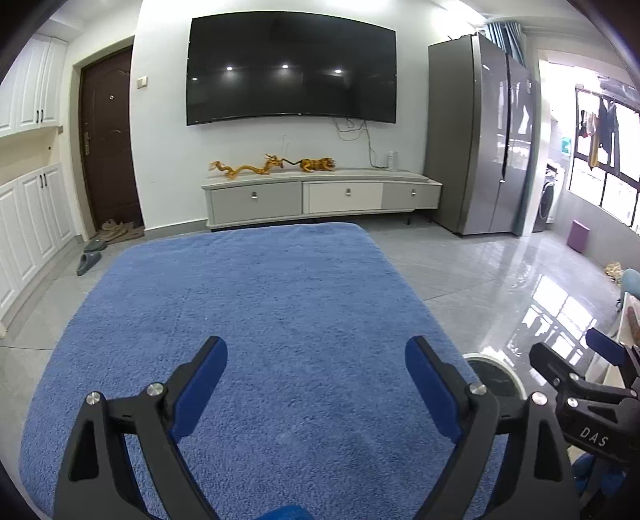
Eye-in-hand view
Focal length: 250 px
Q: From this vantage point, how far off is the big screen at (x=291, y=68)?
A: Somewhere near 125 cm.
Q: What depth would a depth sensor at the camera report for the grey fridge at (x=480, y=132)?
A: 127 cm from the camera.
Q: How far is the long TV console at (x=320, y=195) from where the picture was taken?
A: Maybe 159 cm.
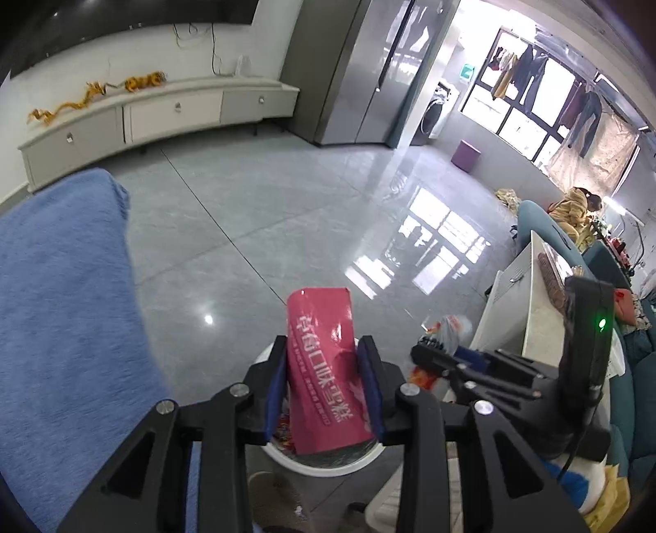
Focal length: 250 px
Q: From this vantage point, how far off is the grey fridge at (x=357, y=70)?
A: Somewhere near 121 cm.
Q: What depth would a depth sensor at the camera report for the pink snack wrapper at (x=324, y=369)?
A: 10 cm from the camera.
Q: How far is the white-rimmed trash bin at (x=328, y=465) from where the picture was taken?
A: Maybe 29 cm.
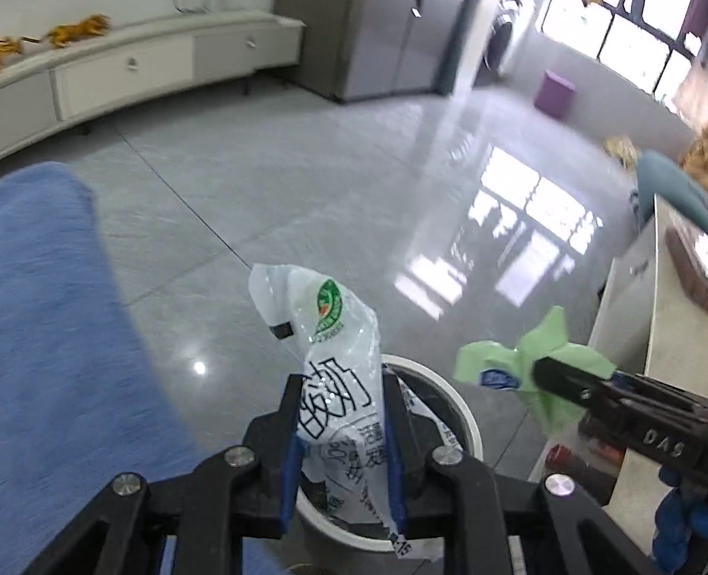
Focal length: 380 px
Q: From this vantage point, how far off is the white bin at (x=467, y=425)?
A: Somewhere near 44 cm.
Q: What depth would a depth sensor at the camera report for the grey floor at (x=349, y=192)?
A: 119 cm from the camera.
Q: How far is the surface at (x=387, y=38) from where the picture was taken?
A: Maybe 153 cm.
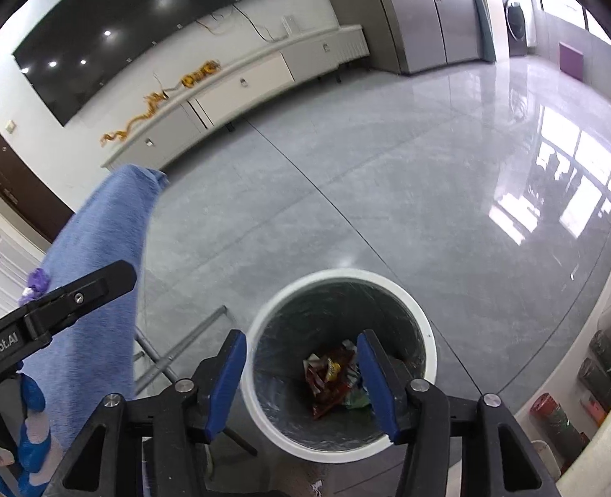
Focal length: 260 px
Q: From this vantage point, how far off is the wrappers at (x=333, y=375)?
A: Somewhere near 38 cm.
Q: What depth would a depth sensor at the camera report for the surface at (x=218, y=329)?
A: 68 cm from the camera.
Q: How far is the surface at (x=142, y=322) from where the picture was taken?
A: Maybe 81 cm.
